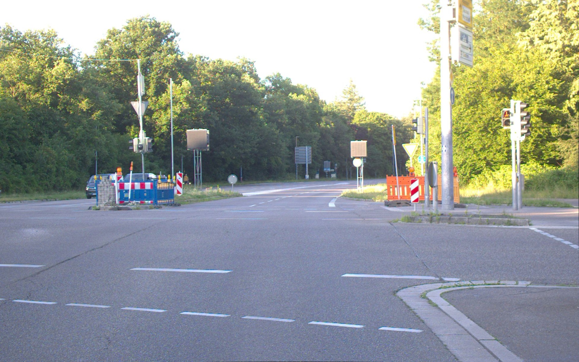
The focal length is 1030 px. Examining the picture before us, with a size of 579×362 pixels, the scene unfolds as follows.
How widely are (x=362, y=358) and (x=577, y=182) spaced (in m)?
43.4

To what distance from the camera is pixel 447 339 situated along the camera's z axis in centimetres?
883

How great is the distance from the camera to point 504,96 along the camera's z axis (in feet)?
198

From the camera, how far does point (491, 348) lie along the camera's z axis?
27.5 feet

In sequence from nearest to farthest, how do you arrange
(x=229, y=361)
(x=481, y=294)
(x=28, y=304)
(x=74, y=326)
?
(x=229, y=361) < (x=74, y=326) < (x=28, y=304) < (x=481, y=294)

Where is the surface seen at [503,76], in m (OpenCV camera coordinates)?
(12.67, -5.86, 60.55)

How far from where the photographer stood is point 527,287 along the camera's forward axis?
12.2 m

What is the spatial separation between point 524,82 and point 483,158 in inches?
202

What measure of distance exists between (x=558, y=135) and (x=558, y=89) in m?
2.76

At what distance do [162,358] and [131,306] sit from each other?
9.49 ft

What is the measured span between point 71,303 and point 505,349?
4.97m

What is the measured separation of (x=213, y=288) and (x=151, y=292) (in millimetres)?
765

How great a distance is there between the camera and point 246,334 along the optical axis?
900 cm

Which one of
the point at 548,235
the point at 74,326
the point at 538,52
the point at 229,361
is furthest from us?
the point at 538,52

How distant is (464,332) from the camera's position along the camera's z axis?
906 centimetres

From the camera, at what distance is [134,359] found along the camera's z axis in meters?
7.89

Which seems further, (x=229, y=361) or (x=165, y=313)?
(x=165, y=313)

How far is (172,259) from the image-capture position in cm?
1574

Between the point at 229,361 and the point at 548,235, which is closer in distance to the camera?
the point at 229,361

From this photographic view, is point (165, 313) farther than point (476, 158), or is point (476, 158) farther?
point (476, 158)

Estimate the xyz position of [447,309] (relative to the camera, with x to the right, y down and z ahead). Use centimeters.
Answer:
(163, 133, 1049)

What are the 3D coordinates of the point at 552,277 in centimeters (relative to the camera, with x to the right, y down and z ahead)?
(336, 126, 1309)

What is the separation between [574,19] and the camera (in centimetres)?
6766
